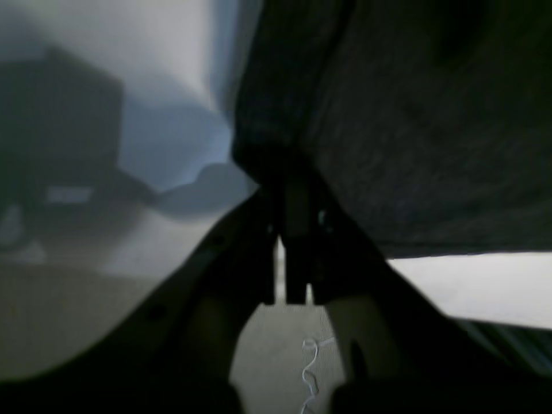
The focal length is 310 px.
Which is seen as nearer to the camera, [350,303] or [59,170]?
[350,303]

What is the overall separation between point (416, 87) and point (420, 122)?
0.014m

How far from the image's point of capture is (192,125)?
12.1cm

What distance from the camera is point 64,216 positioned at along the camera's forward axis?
13.3 centimetres

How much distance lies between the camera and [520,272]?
0.168 meters

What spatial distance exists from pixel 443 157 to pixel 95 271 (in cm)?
16.2

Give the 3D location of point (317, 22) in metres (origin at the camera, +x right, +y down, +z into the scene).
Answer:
(0.014, -0.061, 0.103)

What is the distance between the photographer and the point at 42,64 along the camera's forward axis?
10.8 centimetres

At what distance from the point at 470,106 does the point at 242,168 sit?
0.095 meters

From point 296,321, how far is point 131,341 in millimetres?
1073

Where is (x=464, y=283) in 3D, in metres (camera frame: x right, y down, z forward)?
(0.104, 0.042, 0.166)

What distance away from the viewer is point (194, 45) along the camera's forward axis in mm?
109

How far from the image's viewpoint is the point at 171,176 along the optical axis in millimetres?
129

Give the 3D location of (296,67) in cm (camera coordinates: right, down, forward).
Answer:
(0.7, -4.8, 10.9)

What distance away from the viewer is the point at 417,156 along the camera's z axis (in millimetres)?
128

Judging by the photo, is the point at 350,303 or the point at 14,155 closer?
the point at 350,303

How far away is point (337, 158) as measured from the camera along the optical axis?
12.5 centimetres

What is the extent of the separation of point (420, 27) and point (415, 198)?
2.63 inches

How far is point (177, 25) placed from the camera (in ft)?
0.348

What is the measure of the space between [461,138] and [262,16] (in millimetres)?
92

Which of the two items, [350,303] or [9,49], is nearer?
[350,303]
